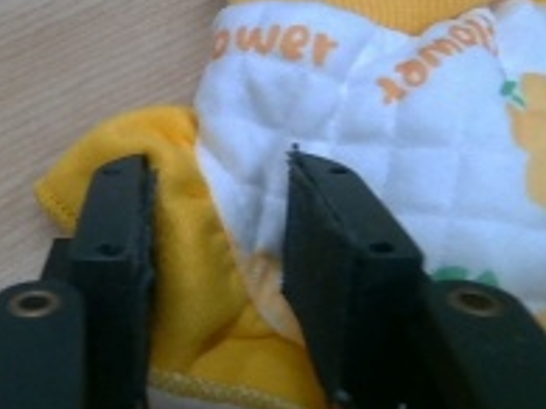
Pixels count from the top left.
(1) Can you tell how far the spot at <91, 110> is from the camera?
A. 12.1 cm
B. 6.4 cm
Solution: A.
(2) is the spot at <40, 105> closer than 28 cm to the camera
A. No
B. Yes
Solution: B.
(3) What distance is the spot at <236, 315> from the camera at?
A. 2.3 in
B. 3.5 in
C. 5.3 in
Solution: B.
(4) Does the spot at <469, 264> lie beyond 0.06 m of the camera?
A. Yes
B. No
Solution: A.
